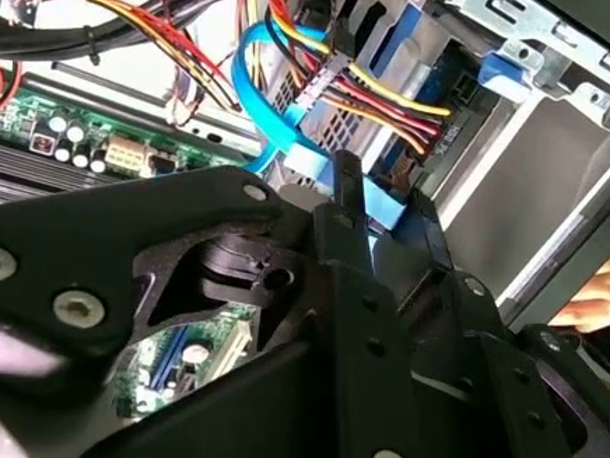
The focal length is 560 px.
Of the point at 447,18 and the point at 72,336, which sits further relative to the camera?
the point at 447,18

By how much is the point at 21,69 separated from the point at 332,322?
24.5 cm

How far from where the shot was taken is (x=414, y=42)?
0.633ft

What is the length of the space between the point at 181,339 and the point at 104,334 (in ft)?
1.159

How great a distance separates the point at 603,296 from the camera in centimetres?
43.4

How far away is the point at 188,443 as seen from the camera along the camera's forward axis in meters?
0.066

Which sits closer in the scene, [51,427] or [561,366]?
[51,427]

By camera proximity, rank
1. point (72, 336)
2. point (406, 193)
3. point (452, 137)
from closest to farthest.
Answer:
point (72, 336)
point (406, 193)
point (452, 137)

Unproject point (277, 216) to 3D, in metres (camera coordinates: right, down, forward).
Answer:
(-0.005, -0.002, 0.110)

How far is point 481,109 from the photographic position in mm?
185

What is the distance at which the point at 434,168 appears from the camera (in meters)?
0.192

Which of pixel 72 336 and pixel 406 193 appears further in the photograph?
pixel 406 193

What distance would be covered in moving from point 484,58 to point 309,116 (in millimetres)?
99

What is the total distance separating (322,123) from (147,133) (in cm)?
12.2

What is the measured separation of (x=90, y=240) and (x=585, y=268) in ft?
0.639

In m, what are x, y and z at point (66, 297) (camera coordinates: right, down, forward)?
(-0.030, 0.009, 0.071)

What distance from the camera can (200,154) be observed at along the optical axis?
32.9 cm

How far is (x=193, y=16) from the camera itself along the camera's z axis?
24.2 centimetres

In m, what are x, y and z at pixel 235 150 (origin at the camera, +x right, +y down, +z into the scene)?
(-0.041, -0.047, 0.338)

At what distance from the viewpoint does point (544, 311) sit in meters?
0.224

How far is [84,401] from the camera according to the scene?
0.071 meters

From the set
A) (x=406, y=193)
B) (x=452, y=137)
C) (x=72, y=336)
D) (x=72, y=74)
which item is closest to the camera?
(x=72, y=336)

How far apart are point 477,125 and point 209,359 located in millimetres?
308
